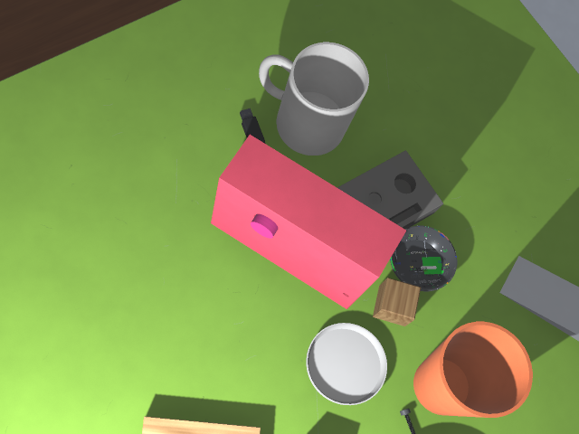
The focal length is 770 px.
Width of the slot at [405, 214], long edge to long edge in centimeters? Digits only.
0.9
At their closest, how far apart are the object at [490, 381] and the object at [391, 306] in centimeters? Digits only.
3.4
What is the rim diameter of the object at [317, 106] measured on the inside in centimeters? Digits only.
7.0
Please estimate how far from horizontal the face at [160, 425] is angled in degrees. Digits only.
0
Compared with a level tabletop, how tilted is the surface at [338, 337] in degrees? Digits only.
0
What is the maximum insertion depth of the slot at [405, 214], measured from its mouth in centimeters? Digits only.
1.3
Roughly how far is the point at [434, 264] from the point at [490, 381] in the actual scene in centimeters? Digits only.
13.2
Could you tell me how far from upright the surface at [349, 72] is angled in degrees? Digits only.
0
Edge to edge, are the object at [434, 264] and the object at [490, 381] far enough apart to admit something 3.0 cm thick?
Yes
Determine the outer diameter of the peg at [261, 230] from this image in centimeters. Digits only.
2.4
